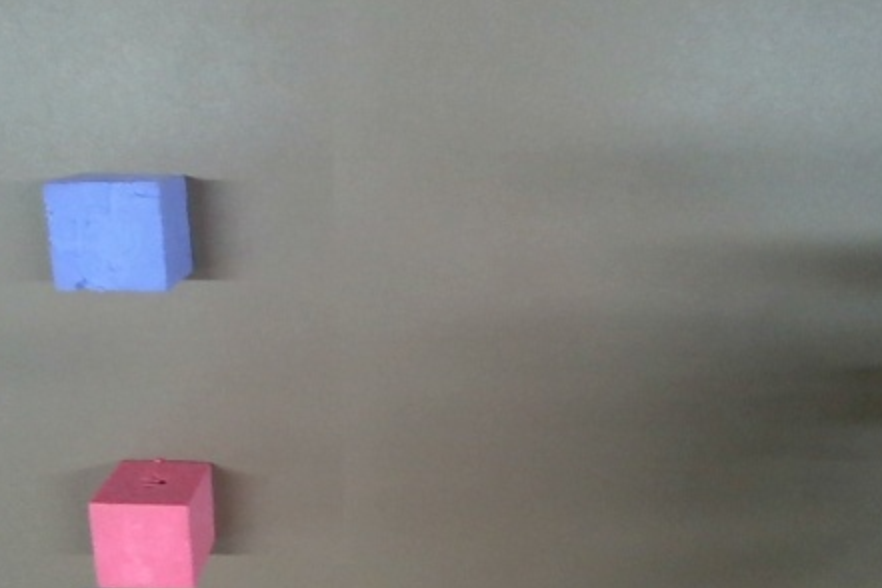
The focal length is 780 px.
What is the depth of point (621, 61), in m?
0.443
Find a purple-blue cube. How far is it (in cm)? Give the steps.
Position in the image: (117, 229)
Endpoints: (119, 177), (119, 291)
Apparent size = 291 - 177 = 114 px
True size ≈ 6.1 cm
Distance = focal length × true size / apparent size = 780 × 6.1 / 114 = 41.7 cm
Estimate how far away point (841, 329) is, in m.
0.490
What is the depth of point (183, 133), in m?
0.453
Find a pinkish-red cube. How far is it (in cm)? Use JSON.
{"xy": [153, 511], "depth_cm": 46.2}
